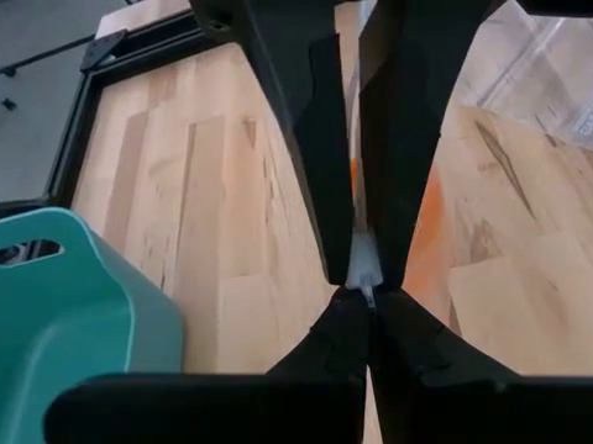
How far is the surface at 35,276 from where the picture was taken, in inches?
12.4
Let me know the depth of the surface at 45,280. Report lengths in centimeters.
32.0
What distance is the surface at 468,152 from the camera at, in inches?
12.3
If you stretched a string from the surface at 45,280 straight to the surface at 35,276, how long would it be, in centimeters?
0.7
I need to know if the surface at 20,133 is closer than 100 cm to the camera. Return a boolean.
false
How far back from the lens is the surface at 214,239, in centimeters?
36.0
